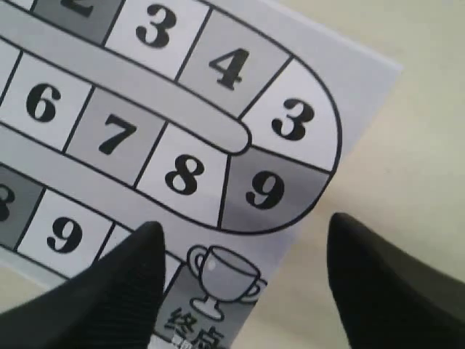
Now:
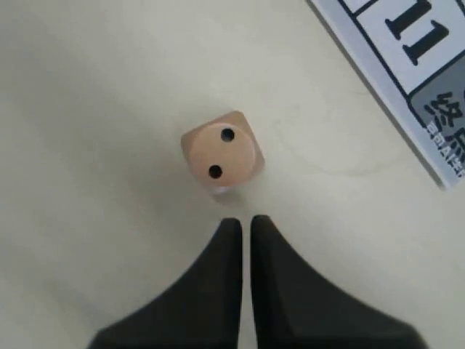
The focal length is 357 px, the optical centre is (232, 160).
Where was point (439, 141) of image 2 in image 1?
[188, 347]
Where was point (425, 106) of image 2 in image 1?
[165, 325]
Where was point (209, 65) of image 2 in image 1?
out of view
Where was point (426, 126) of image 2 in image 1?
[171, 341]
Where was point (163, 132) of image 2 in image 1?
out of view
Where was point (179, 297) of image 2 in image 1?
on the gripper
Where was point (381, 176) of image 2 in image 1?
out of view
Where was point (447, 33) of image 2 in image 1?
hidden
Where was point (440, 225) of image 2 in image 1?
out of view
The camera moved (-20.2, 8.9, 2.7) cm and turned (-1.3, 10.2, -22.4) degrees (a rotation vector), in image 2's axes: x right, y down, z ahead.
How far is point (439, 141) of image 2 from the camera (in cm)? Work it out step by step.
Same point in image 1: (188, 347)
Lens distortion: small
Corrected for the turn = (188, 347) rotated by (1.3, -10.2, 22.4) degrees = (53, 302)
Parallax in x = 53 - 439 = -386 px
Pixels from centre = 53 - 232 = -179 px
Depth = (focal length × move right - pixels from centre × move ahead) / parallax = (357 × (-20.2) - (-179) × 2.7) / (-386) = (-7211.4 - (-483.3)) / (-386) = -6728.1 / (-386) = 17.4 cm
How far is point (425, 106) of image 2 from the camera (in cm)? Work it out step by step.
Same point in image 1: (165, 325)
Lens distortion: small
Corrected for the turn = (165, 325) rotated by (1.3, -10.2, 22.4) degrees = (38, 273)
Parallax in x = 38 - 425 = -387 px
Pixels from centre = 38 - 232 = -194 px
Depth = (focal length × move right - pixels from centre × move ahead) / parallax = (357 × (-20.2) - (-194) × 2.7) / (-387) = (-7211.4 - (-523.8)) / (-387) = -6687.6 / (-387) = 17.3 cm
